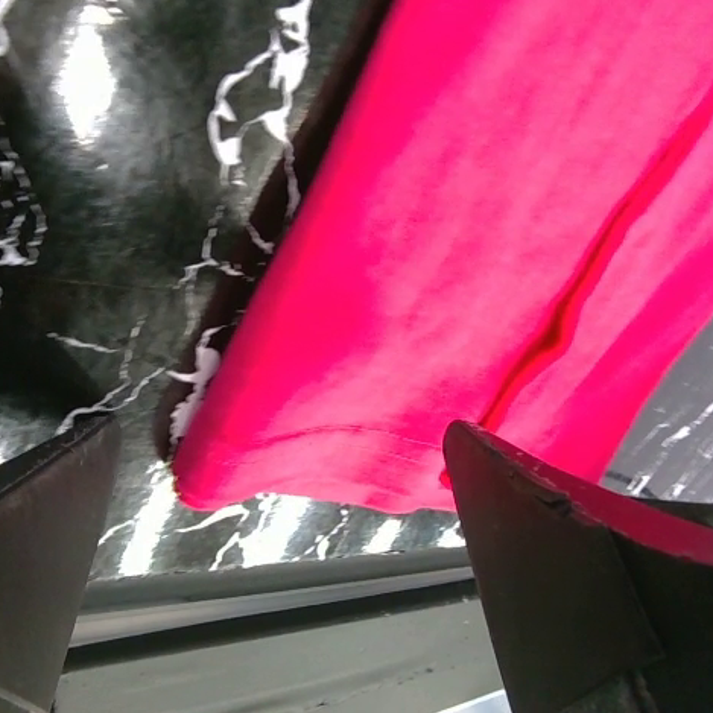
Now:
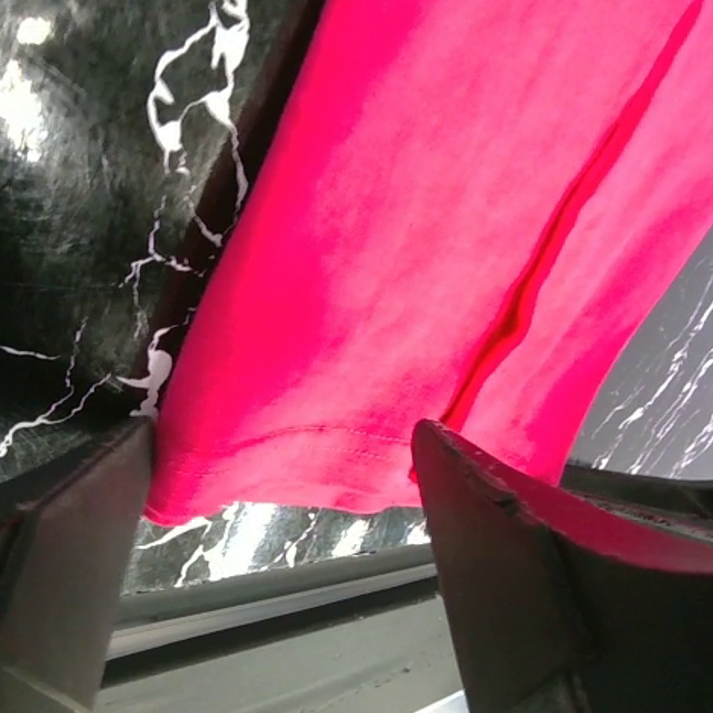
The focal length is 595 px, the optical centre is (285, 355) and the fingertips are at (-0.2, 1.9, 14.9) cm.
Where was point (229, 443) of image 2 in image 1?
[264, 436]
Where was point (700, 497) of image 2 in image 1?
out of view
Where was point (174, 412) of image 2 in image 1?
[214, 406]
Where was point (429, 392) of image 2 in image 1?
[465, 400]
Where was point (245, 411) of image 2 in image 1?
[281, 407]
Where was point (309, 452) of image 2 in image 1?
[343, 450]
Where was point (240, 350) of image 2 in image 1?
[284, 351]
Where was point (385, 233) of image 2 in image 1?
[429, 246]
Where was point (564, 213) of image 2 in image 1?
[612, 230]
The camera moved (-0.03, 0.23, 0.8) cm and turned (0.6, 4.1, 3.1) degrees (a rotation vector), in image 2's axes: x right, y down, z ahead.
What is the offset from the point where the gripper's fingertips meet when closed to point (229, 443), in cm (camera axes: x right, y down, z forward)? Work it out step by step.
Match in image 1: (264, 436)
Lens distortion: small
Corrected for the turn = (264, 436) rotated by (-0.6, -4.1, -3.1) degrees = (226, 445)
Disparity in x = 226 - 229 = -3 px, too small to triangulate
Depth: about 15.2 cm
Right of the camera = (x - centre x) * depth / focal length = (229 - 285) * 15.2 / 595 = -1.4 cm
Down from the camera = (y - centre y) * depth / focal length = (443 - 355) * 15.2 / 595 = 2.2 cm
From the fingertips = (right, down, depth) - fingertips = (-1.4, 2.2, 15.2) - (-0.2, 1.9, 14.9) = (-1.2, 0.3, 0.3) cm
Would closing now pinch that exact spot? yes
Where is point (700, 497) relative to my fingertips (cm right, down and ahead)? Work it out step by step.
Match in image 1: out of view, so can't triangulate
Depth: about 27.1 cm
Right of the camera: about 19.2 cm
Down from the camera: about 6.6 cm
From the fingertips = (right, down, depth) - fingertips = (19.2, 6.6, 27.1) - (-0.2, 1.9, 14.9) = (19.4, 4.7, 12.2) cm
Would closing now pinch that exact spot? no
